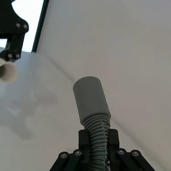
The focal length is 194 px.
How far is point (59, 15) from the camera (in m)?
0.829
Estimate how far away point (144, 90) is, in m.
0.523
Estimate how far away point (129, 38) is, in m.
0.545
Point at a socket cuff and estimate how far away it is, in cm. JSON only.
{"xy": [91, 99], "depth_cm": 17.9}
